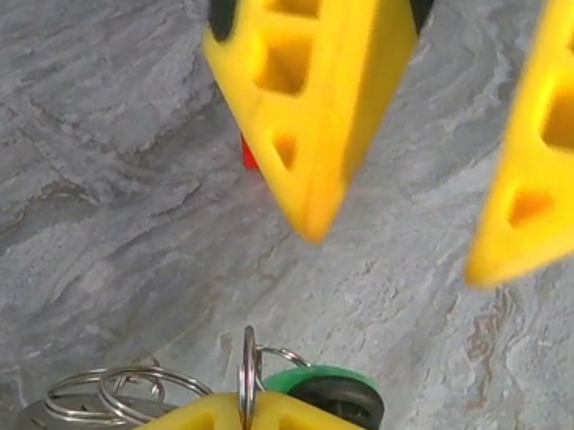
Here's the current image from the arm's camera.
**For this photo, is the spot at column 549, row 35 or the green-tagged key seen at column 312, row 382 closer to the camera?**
The spot at column 549, row 35 is closer to the camera.

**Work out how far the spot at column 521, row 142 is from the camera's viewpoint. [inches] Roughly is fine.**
Roughly 3 in.

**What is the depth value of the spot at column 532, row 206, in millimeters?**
Its depth is about 91 mm.

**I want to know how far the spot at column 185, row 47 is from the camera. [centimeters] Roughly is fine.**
54 cm.

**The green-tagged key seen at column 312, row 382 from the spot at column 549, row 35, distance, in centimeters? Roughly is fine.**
The distance is about 7 cm.

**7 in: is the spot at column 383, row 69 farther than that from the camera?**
no

